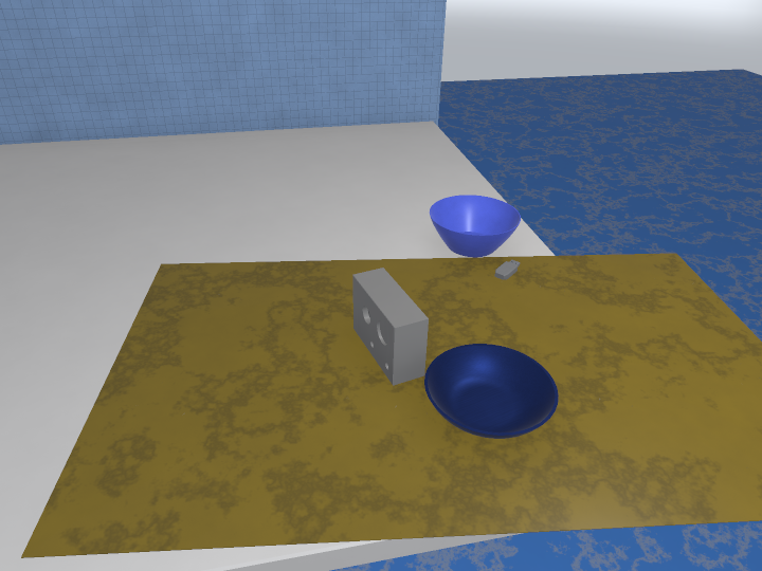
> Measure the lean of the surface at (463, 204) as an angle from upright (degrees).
About 26 degrees.
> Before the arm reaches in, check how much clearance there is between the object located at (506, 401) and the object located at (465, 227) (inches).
About 7.8 inches.
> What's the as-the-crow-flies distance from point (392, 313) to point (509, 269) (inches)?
About 9.8 inches.
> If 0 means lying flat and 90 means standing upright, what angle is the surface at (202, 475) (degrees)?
About 0 degrees.
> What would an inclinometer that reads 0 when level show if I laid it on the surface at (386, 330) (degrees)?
About 87 degrees.
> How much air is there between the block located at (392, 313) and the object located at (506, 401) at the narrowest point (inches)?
About 0.5 inches.
